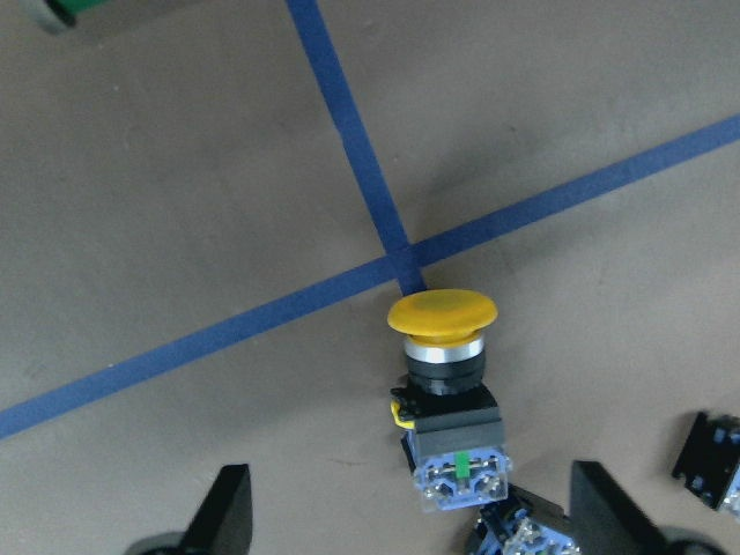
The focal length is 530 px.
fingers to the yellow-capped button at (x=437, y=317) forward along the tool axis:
2.7 centimeters
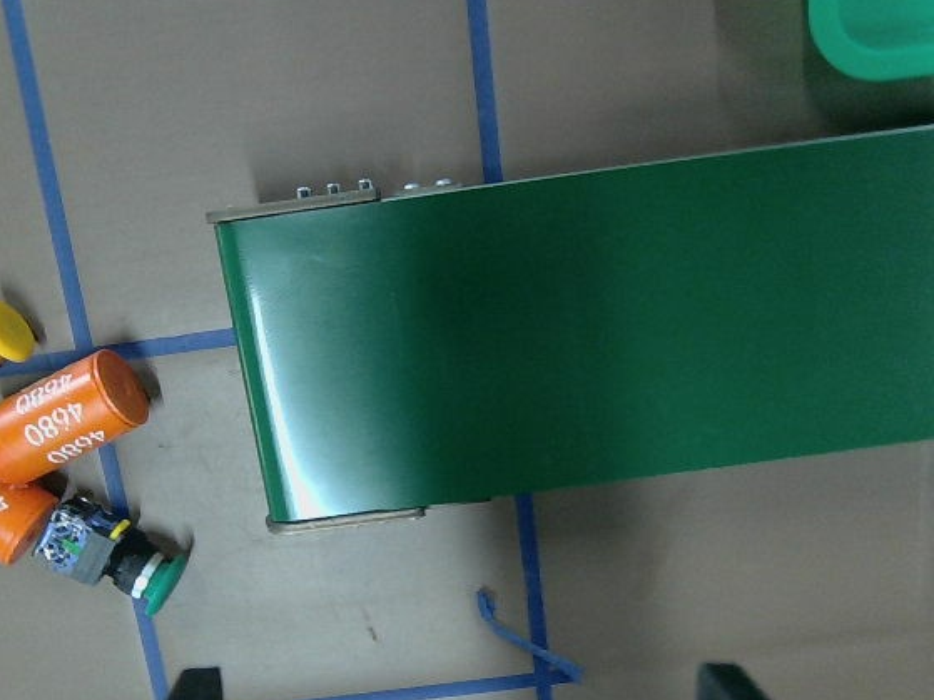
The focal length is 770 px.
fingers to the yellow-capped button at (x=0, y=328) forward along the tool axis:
25.5 centimeters
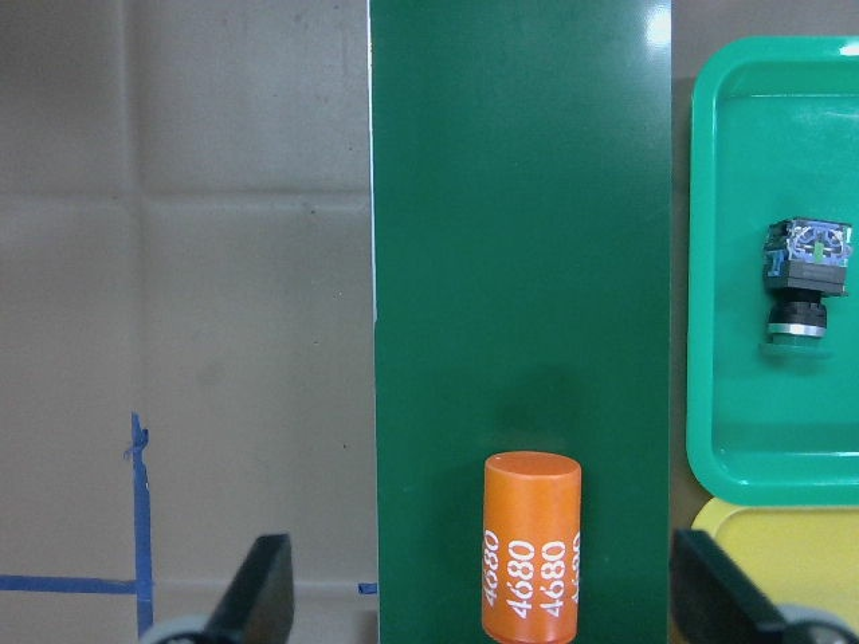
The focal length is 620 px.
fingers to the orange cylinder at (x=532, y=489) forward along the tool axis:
10.8 centimeters
